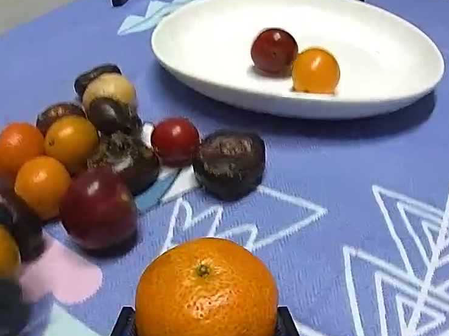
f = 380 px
Q: Relative to where the dark red plum is in the frame, is the oval white plate at (387,75) up or down?
A: up
Q: To get to the cherry tomato at (174,139), what vertical direction in the photo does the larger mandarin need to move in?
A: up
Q: Moving the cherry tomato at (174,139) horizontally to reach the dark red plum: right or left?
A: left
Q: The oval white plate at (387,75) stays put; if you carried the larger mandarin there, would you move it right or left across the image?
A: right
Q: The larger mandarin stays put while the cherry tomato at (174,139) is moved to it. Is that move closer to the camera or farther from the camera?
A: closer
Q: Is the cherry tomato at (174,139) wider than 5 cm across? Reply YES or NO.
A: NO
